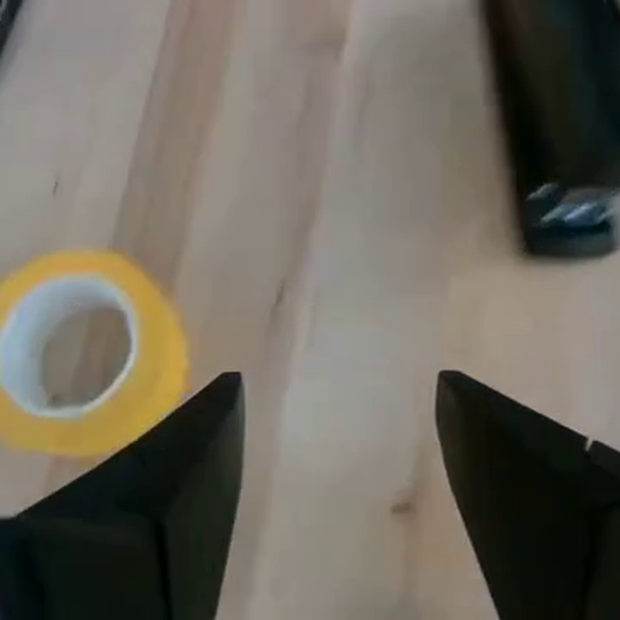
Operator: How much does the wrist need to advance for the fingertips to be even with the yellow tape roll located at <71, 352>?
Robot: 3.0 inches or so.
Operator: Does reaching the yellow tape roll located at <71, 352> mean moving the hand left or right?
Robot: For the yellow tape roll located at <71, 352>, it's left.
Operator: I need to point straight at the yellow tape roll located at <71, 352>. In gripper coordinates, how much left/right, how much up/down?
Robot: The sideways and vertical offset from the gripper's axis to the yellow tape roll located at <71, 352> is 3.5 inches left and 1.0 inches down.
